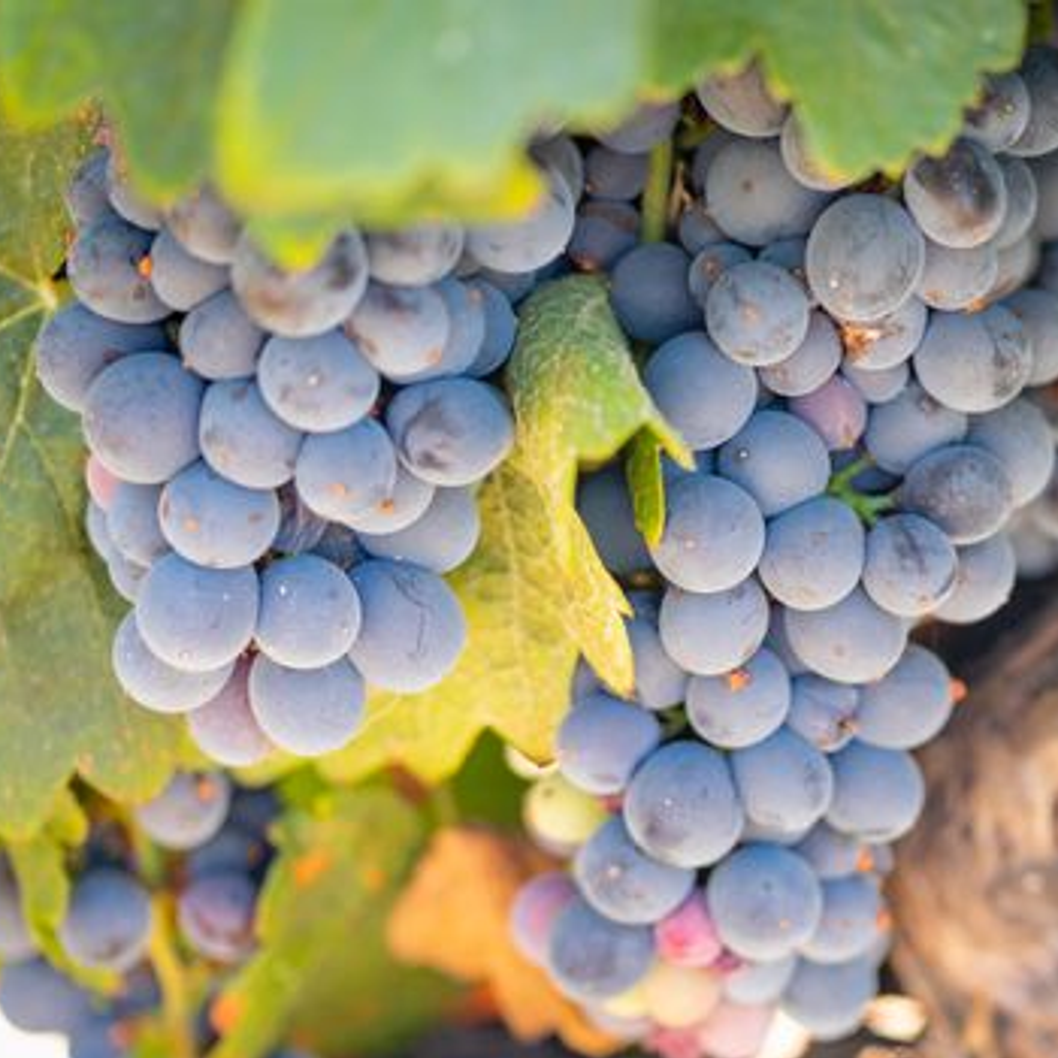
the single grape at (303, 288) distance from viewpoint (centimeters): 39.2
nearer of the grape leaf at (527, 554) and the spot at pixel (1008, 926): grape leaf at (527, 554)
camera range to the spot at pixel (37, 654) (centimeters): 46.1
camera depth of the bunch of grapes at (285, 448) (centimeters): 40.8
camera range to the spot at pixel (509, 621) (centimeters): 45.0
